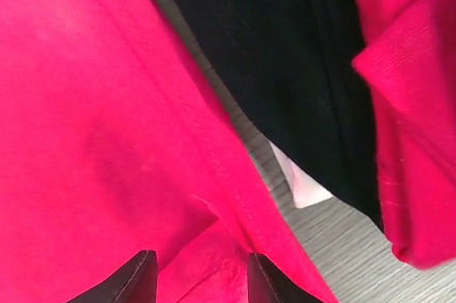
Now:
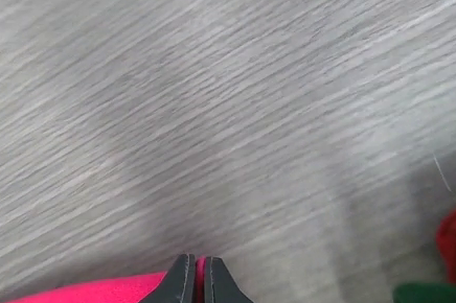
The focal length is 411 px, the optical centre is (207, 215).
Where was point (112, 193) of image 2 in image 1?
out of view
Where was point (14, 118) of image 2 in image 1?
out of view
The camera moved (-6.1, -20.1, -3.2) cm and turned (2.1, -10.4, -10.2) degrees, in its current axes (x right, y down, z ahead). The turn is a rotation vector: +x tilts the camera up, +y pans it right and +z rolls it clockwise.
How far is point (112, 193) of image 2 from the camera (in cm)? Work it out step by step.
Match in image 1: out of view, so can't triangulate
Depth ≈ 17.9 cm
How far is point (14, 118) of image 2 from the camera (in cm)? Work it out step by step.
Match in image 1: out of view, so can't triangulate
Depth ≈ 17.9 cm
